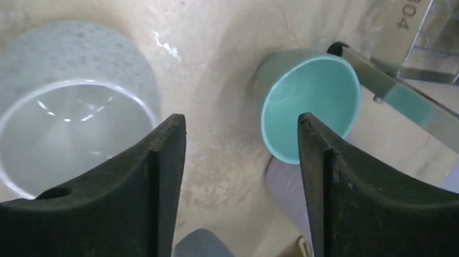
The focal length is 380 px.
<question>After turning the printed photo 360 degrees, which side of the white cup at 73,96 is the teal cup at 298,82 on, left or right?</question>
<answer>right</answer>
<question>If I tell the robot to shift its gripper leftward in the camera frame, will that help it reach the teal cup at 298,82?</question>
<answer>no</answer>
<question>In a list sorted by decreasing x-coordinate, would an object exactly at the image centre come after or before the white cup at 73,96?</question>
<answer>before</answer>
